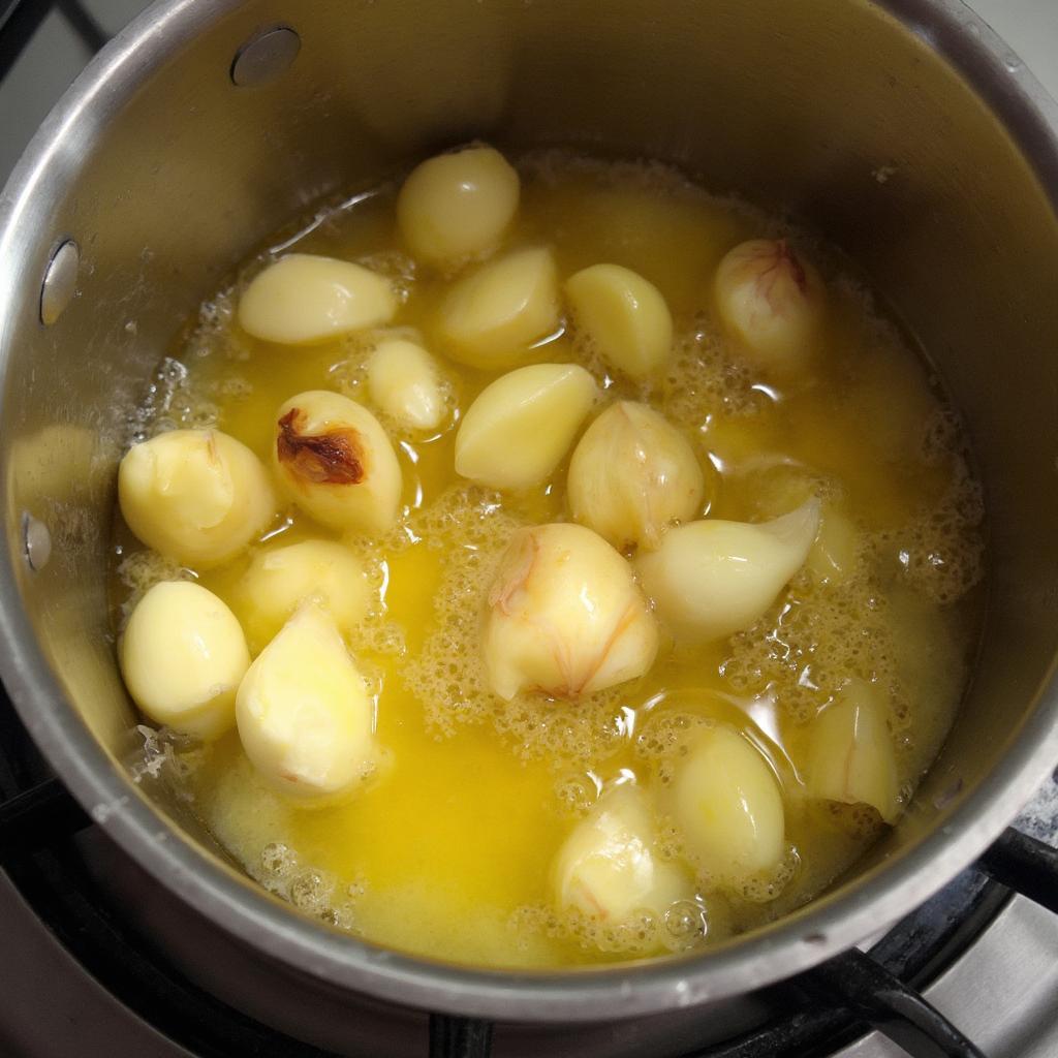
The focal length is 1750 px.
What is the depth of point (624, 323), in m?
0.302
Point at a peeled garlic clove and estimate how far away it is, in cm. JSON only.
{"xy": [307, 711], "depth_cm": 26.8}
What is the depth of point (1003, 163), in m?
0.268
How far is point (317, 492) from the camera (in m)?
0.287
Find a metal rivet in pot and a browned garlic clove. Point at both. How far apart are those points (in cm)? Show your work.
Metal rivet in pot: pixel (59, 281), depth: about 26.8 cm
Browned garlic clove: pixel (565, 617), depth: about 27.1 cm
Difference in the image plane: about 9.3 cm
Depth difference = 27.1 - 26.8 = 0.3 cm
Total distance = sqrt(difference in the image plane^2 + depth difference^2) = sqrt(9.3^2 + 0.3^2) = 9.3 cm
